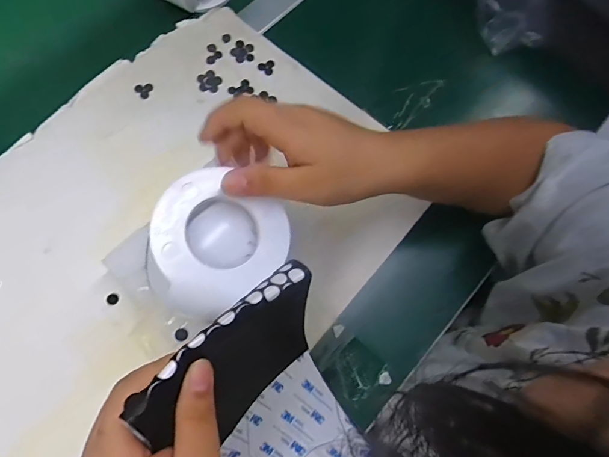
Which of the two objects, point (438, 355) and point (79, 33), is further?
point (79, 33)

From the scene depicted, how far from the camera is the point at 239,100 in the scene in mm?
244

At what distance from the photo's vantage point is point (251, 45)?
0.444m

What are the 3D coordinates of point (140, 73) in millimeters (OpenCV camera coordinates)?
(-175, -166, 426)

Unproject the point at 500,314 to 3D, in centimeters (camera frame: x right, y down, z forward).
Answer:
(15.9, 7.0, 32.5)

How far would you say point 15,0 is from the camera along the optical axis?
940mm

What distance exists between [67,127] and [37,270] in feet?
0.480

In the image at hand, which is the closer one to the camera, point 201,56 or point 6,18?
point 201,56

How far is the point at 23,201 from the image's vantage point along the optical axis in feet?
1.233

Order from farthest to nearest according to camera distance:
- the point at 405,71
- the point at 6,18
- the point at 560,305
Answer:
the point at 6,18
the point at 405,71
the point at 560,305

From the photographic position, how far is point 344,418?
13.04 inches

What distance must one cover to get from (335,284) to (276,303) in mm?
95

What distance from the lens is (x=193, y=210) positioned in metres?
0.252

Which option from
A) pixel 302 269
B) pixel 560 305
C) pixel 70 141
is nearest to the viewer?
pixel 302 269

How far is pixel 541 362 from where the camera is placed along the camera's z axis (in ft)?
0.793

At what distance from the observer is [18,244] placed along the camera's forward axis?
366 mm

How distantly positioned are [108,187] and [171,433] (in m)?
0.272

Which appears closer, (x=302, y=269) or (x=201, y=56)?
(x=302, y=269)

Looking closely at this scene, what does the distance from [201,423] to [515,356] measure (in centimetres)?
19.8

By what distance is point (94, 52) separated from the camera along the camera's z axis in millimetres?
1047

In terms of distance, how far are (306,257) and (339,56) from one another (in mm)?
391

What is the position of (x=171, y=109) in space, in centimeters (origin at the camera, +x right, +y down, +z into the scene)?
(-14.0, -12.5, 42.0)

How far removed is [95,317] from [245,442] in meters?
0.170
